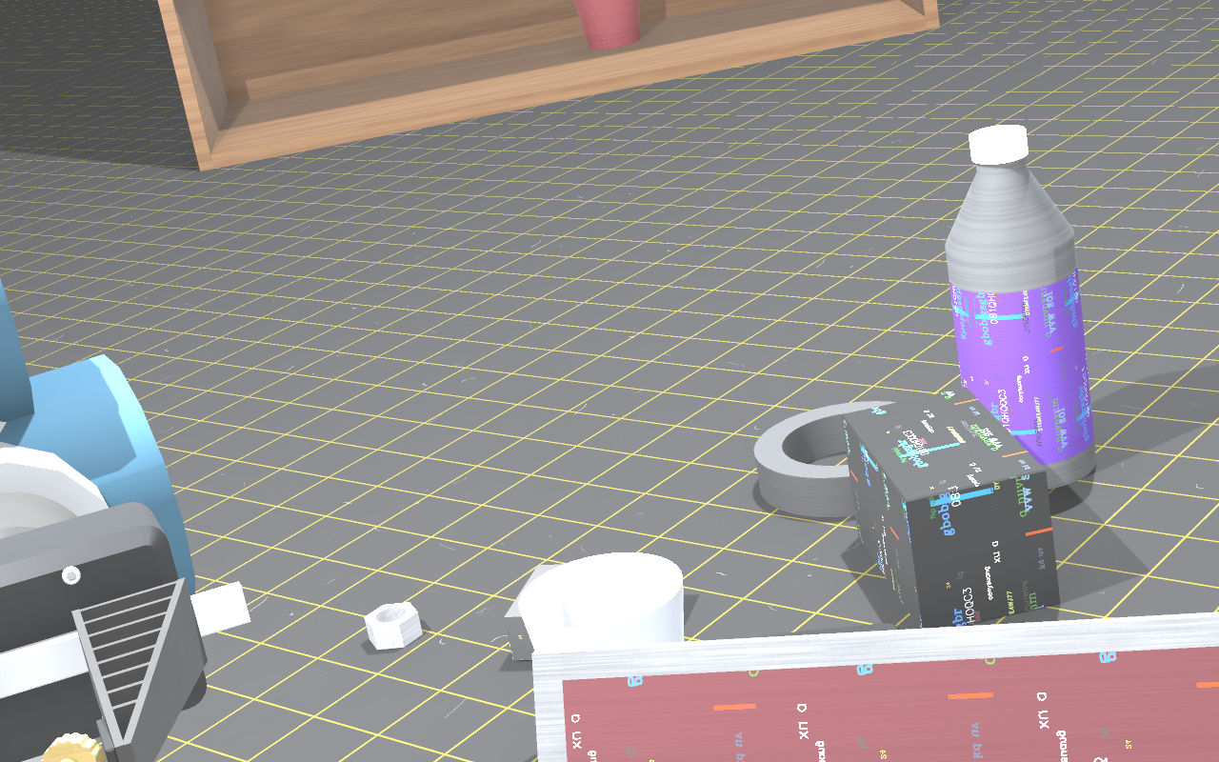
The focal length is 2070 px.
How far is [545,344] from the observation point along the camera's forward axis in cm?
150.7

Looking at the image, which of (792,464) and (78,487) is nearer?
(78,487)

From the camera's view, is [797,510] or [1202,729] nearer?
[1202,729]

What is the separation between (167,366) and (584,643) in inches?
31.44

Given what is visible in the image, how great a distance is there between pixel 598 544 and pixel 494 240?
665 mm

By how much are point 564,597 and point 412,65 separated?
1.64 meters

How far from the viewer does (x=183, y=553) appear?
2.356 feet

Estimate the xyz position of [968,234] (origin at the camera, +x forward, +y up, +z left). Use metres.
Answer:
(1.101, 0.078, -0.191)

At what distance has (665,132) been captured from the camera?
2046 mm

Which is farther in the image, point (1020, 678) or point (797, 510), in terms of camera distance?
point (797, 510)

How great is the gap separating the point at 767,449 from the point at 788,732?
60.8cm

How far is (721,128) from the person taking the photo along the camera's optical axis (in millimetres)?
2024

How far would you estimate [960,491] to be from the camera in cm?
98.1

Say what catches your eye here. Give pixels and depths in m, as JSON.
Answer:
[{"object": "nut", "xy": [393, 626], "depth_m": 1.083}, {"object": "bottle", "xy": [1021, 308], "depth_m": 1.096}]

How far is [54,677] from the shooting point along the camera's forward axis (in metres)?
0.57

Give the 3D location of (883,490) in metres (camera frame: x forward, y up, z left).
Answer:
(1.024, -0.054, -0.135)

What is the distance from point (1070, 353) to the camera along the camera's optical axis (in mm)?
1113

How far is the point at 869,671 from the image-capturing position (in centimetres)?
58.2
